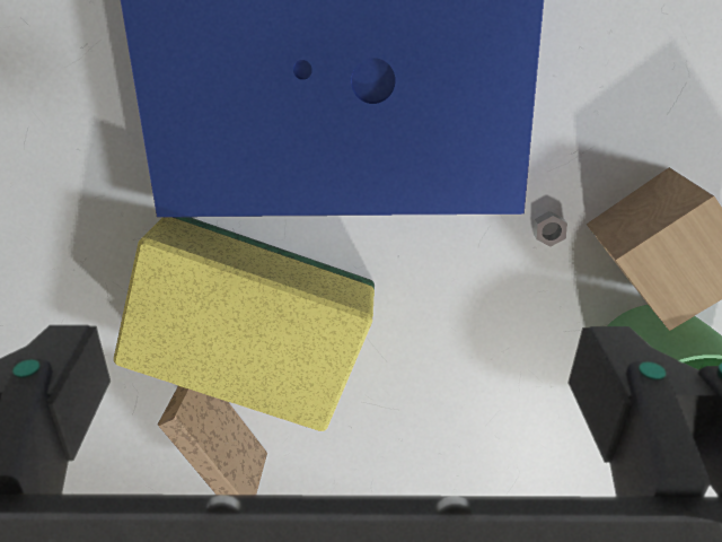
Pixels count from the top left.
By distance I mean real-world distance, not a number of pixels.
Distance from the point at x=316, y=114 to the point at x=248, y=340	10.2 cm
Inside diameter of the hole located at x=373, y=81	1.7 cm
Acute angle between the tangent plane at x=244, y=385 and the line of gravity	90 degrees
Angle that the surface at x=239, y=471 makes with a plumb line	0 degrees
